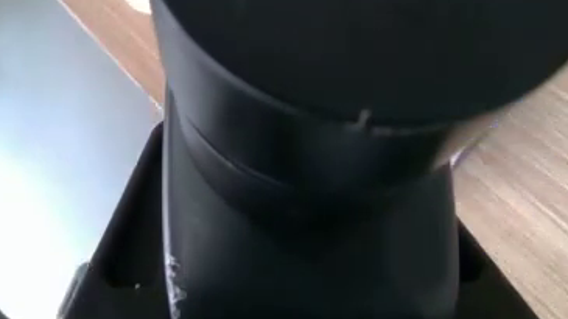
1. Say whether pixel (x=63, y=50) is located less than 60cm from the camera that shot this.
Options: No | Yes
No
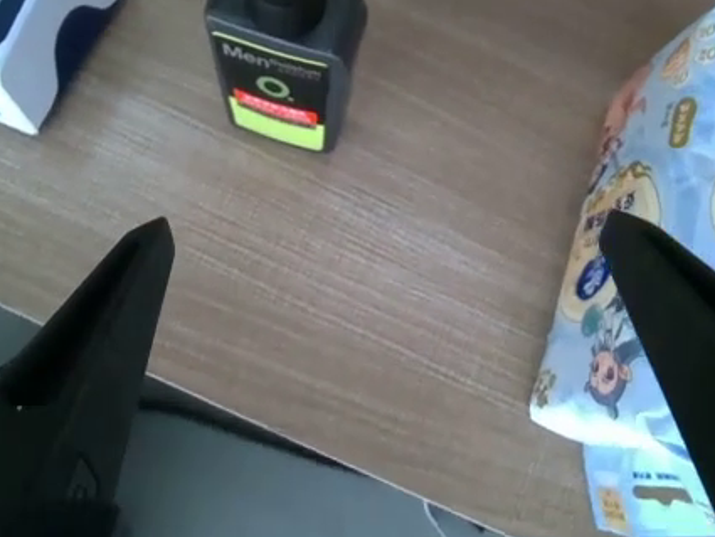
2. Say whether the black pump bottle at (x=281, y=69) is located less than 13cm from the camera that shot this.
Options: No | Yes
No
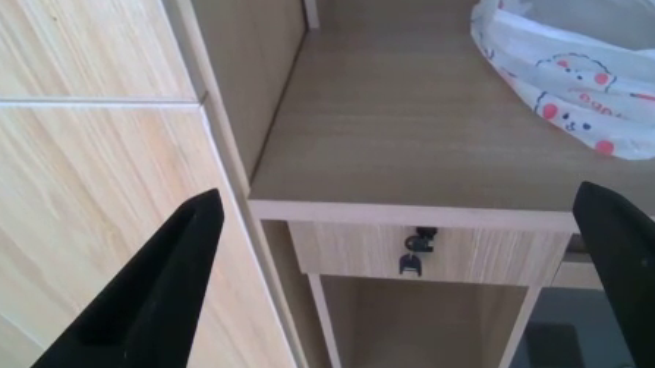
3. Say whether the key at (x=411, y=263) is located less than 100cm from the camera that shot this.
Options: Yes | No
Yes
